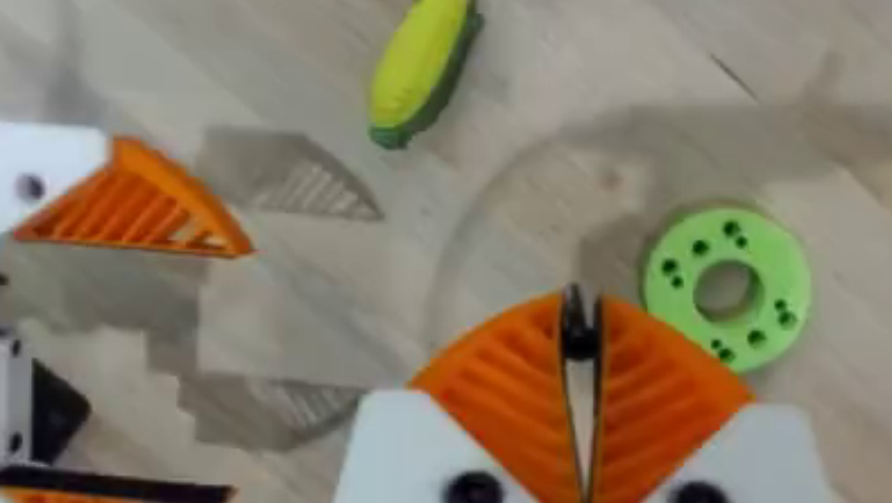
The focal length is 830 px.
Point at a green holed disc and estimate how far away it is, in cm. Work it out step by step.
Pixel: (725, 236)
Edge pixels: (665, 234), (800, 329)
Apparent size = sqrt((800 - 665)^2 + (329 - 234)^2) = 165 px
True size ≈ 9.0 cm
Depth = focal length * true size / apparent size = 830 * 9.0 / 165 = 45.3 cm
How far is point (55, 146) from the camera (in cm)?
28.1
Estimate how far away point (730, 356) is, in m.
0.454
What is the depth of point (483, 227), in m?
0.463
